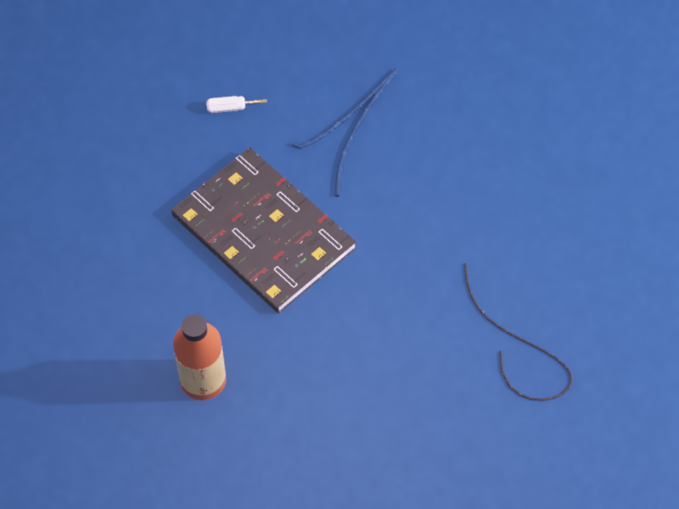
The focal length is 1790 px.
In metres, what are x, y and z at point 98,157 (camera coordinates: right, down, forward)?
(-0.326, -0.132, 2.430)

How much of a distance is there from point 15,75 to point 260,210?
0.417 m

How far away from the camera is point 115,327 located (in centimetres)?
230.0

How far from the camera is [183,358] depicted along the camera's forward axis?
216.0 cm

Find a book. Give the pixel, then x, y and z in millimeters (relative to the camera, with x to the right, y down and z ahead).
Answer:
(264, 229), at (-99, -33, 2353)

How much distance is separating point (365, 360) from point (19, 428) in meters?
0.441

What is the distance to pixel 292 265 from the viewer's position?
232.6 cm

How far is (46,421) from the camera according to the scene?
7.335 feet

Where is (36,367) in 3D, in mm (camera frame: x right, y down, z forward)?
(-384, 144, 2273)

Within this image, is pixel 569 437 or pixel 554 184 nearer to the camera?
pixel 569 437

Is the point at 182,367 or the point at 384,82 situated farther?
the point at 384,82

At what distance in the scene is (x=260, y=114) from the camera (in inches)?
96.95

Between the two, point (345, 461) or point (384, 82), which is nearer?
point (345, 461)

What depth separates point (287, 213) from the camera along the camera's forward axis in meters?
2.366

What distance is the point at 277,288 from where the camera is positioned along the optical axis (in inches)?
90.94

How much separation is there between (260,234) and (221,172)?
0.110 metres

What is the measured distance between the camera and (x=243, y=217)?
2.363m

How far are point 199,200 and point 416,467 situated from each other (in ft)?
1.536
